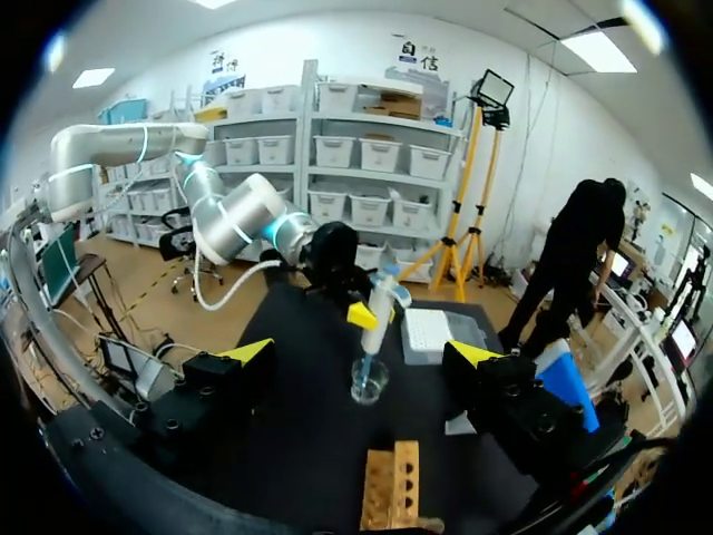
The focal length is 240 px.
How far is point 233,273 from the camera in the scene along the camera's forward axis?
196.1 centimetres

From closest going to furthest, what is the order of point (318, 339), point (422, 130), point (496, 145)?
point (318, 339) < point (496, 145) < point (422, 130)

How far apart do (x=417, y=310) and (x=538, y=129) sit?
251.2 cm

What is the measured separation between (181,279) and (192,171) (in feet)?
6.22

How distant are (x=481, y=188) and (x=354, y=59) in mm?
1716

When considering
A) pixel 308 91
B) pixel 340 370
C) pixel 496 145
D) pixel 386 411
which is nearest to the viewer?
pixel 386 411

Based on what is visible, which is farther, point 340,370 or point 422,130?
point 422,130

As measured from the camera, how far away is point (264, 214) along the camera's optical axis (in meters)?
0.38

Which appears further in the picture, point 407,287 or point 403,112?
point 407,287

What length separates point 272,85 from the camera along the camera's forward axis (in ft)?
5.50

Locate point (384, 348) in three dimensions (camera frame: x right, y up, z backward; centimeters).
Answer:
(5.7, -21.1, -53.6)

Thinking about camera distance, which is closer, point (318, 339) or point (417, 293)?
point (318, 339)

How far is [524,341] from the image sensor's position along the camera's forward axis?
4.989 ft

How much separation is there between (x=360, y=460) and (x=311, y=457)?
0.08 meters

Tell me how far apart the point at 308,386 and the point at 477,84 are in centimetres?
169.9

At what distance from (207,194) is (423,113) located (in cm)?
200.8

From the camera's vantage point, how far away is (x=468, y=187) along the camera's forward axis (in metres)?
2.01

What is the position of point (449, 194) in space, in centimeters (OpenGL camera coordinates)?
(81.1, 60.3, -199.8)

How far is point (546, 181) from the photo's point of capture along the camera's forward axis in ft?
6.20

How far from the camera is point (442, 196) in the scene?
201.2 centimetres

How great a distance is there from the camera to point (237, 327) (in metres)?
1.44

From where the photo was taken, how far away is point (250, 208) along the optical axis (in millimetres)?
359

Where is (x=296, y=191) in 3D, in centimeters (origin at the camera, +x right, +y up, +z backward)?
(-49.0, 52.7, -170.0)
